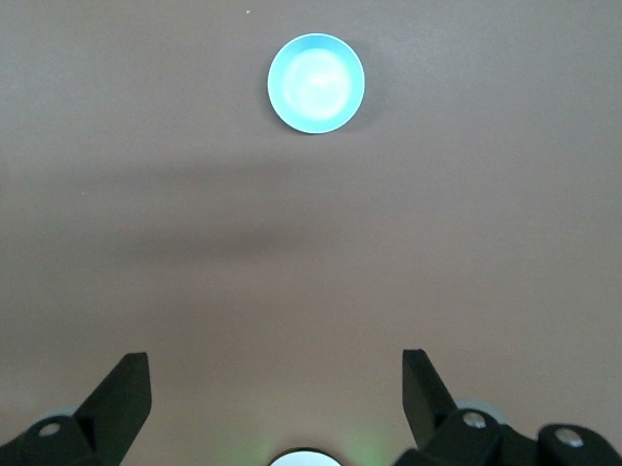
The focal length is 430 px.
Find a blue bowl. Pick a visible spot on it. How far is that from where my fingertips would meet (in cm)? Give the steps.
Where the fingertips would meet: at (276, 357), depth ≈ 16.4 cm
Blue bowl: at (315, 83), depth ≈ 56.2 cm
Ahead = object depth - fingertip depth = 56.2 - 16.4 = 39.8 cm
Right of the fingertips ≈ 2.5 cm
Down from the fingertips ≈ -21.4 cm
Straight-line distance = √(ahead² + right² + down²) = √(39.8² + 2.5² + (-21.4)²) = 45.3 cm
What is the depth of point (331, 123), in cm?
55.7
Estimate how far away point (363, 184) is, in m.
0.594
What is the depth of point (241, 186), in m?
0.601
